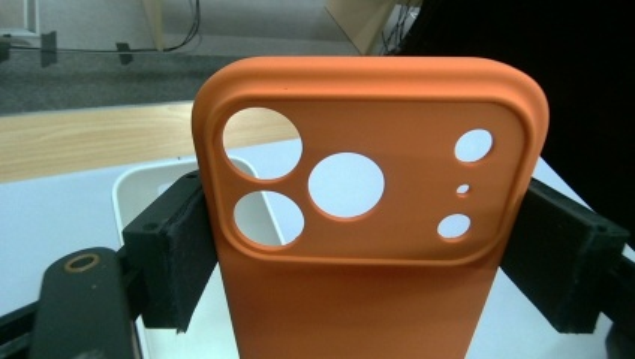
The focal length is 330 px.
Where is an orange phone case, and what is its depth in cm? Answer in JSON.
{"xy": [372, 290], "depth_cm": 8.9}
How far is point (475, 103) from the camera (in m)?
0.066
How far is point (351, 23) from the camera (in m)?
1.933
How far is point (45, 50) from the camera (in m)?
1.294
